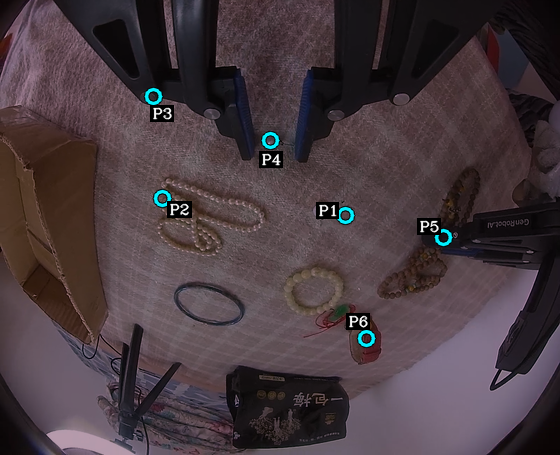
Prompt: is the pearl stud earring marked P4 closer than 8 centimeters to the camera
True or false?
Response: False

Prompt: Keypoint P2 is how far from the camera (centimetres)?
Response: 13.4

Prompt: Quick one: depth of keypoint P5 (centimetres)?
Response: 13.6

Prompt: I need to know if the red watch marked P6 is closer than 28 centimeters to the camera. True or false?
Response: True

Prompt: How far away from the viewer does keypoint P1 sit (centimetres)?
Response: 14.5

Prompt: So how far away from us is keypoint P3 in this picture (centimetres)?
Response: 6.1

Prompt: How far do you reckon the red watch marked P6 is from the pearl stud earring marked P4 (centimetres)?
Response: 20.0

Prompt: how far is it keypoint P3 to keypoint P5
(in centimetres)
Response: 20.5

